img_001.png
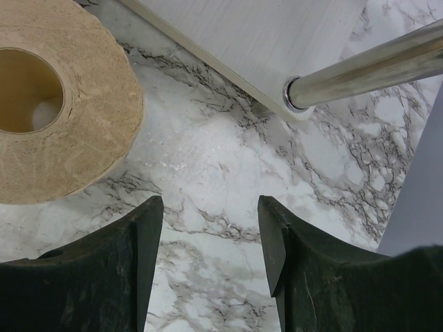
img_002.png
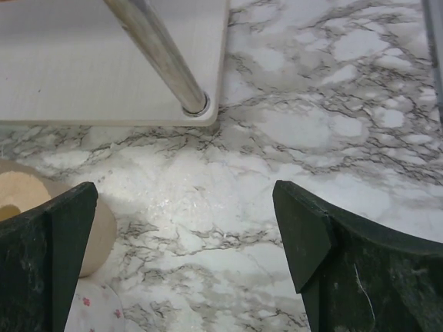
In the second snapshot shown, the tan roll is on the left.
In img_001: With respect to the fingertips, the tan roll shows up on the left side of the frame.
